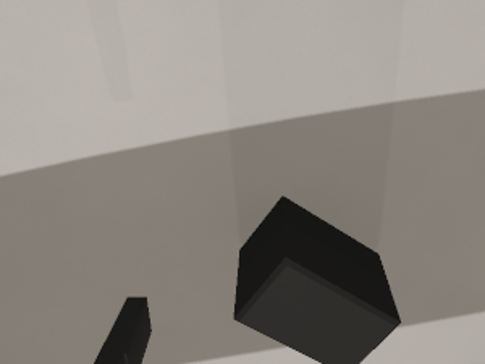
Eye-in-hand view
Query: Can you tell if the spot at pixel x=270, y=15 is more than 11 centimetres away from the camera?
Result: Yes.
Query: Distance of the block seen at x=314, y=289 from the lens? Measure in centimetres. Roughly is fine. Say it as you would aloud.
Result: Fourteen centimetres.
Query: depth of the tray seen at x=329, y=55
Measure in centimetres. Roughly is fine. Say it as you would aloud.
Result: Fifteen centimetres.
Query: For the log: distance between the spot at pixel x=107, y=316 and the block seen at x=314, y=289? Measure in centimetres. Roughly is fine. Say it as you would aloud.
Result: Nine centimetres.
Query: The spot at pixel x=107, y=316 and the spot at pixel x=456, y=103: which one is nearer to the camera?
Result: The spot at pixel x=456, y=103.
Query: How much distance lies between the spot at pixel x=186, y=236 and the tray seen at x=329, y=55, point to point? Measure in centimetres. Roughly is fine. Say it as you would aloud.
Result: Eight centimetres.
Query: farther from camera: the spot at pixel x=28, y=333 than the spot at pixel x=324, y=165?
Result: Yes.
